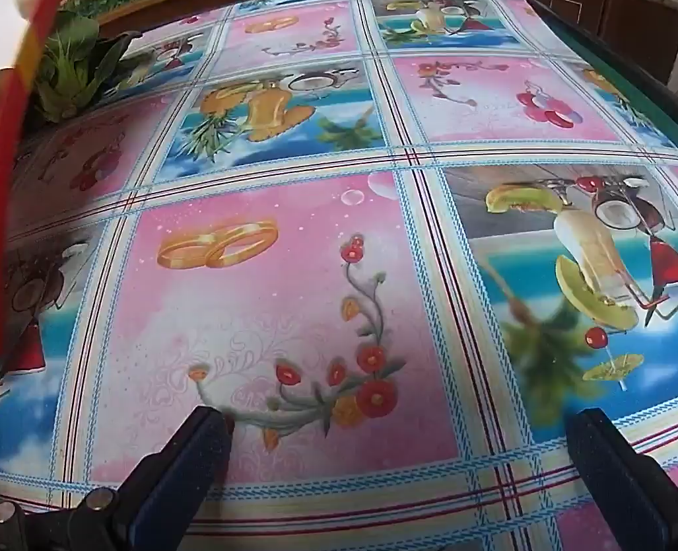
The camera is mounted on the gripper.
The point at 619,215 sits 0.152 m from the camera.
The depth of the point at 531,364 is 0.116 m.
Seen from the camera, the point at 286,146 lies at a depth of 0.203 m.
In the comparison between the point at 655,363 and the point at 657,51, the closer to the camera is the point at 655,363.
A string stretched from the point at 619,215 to the point at 655,363 would measure 0.076 m.
